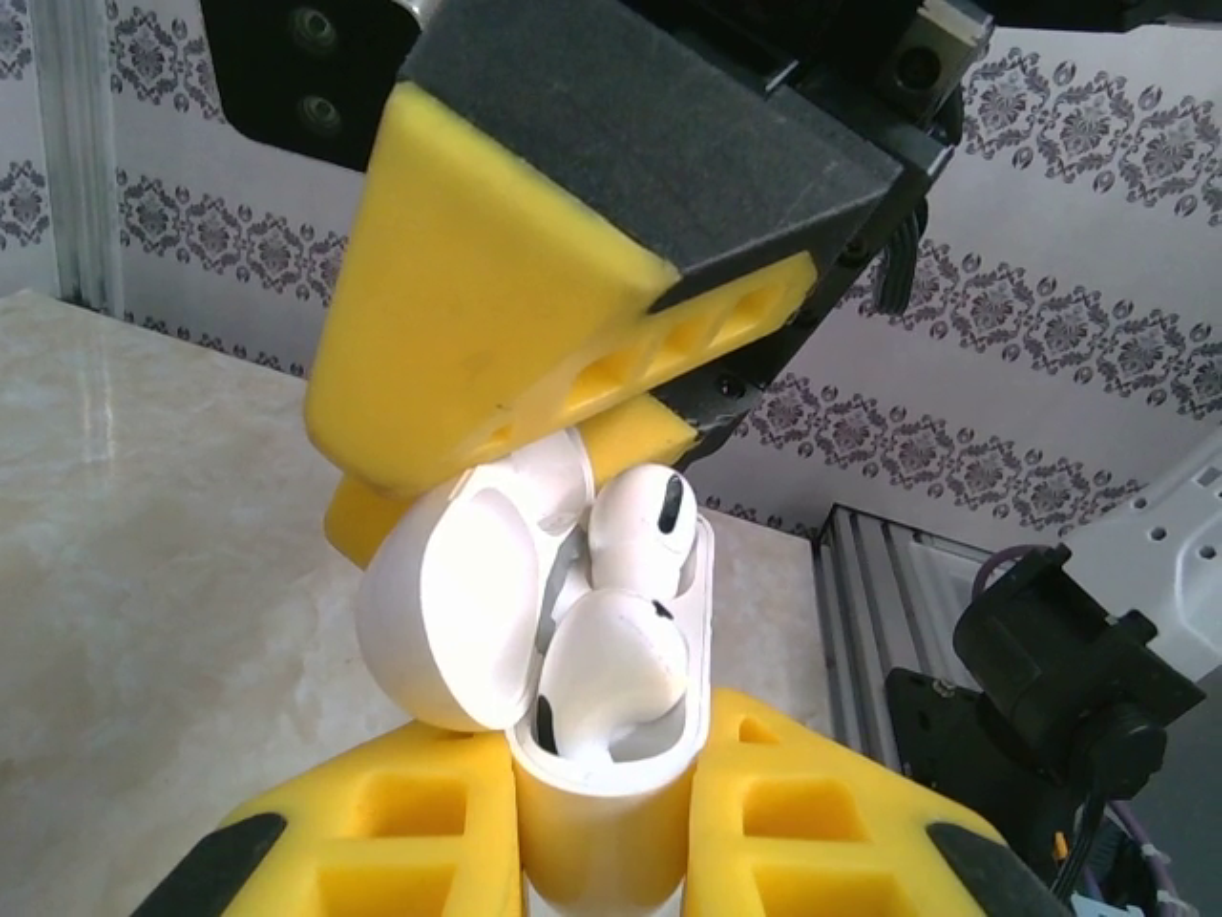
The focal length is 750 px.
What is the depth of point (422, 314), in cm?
7.6
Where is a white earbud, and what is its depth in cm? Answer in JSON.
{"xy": [613, 677], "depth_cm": 7.4}
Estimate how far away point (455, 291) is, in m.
0.074
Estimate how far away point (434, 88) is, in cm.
7.4
